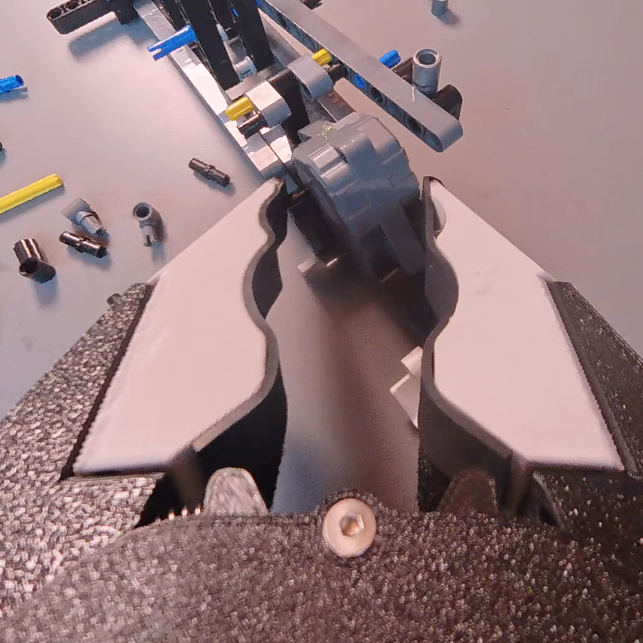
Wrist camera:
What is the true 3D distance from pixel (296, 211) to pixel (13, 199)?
The distance is about 114 millimetres.
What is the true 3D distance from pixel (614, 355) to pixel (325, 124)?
The distance is about 96 millimetres.
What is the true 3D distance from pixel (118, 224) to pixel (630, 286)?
The distance is about 188 millimetres.
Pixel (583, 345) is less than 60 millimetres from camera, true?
Nope
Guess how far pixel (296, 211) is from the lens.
Depth: 141 millimetres.
